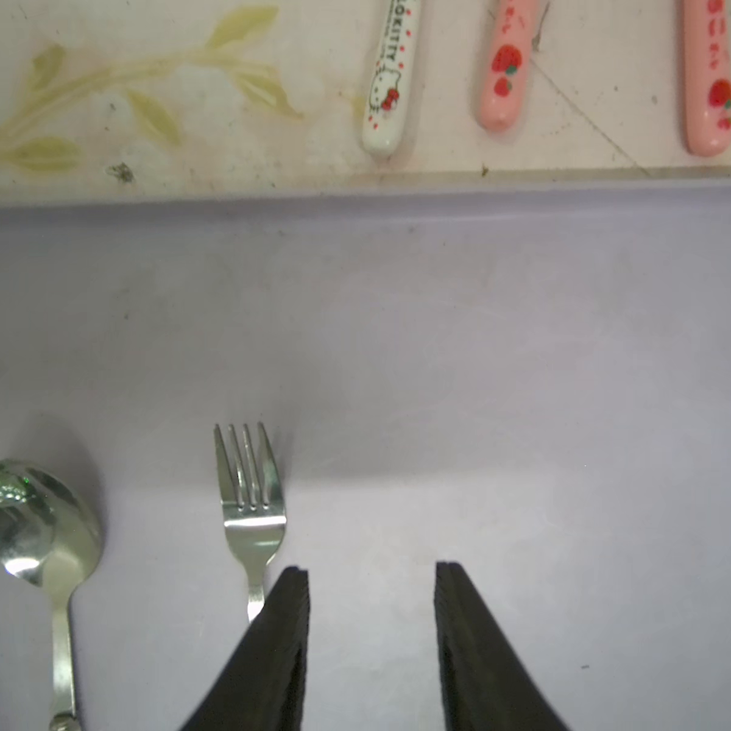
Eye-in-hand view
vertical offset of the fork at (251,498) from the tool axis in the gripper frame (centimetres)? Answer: It's 2.8 cm down.
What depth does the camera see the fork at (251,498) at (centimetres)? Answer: 15.8 cm.
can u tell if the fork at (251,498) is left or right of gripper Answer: Left!
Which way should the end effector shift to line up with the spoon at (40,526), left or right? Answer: Left for the spoon at (40,526).
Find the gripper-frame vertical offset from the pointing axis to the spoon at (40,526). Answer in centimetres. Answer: It's 2.5 cm down.
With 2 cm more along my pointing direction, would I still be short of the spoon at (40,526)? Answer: Yes.
